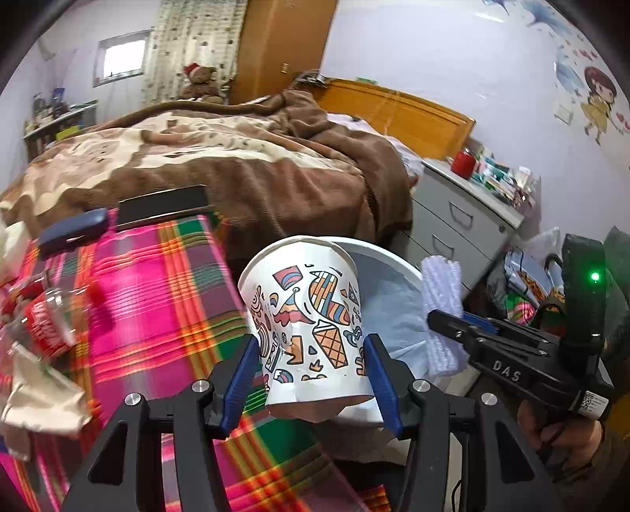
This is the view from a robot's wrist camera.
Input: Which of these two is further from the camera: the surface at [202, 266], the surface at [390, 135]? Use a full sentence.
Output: In terms of distance to the camera, between the surface at [202, 266] and the surface at [390, 135] the larger belongs to the surface at [390, 135].
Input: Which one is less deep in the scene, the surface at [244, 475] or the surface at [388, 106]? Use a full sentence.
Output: Weighing the surface at [244, 475] against the surface at [388, 106] for camera distance, the nearer is the surface at [244, 475].
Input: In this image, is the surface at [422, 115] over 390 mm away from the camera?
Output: Yes.
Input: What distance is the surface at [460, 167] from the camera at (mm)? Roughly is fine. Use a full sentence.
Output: The range from the camera to the surface at [460, 167] is 629 mm.
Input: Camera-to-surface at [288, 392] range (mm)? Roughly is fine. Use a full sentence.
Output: Along the camera's viewing axis, the surface at [288, 392] is 88 mm out.
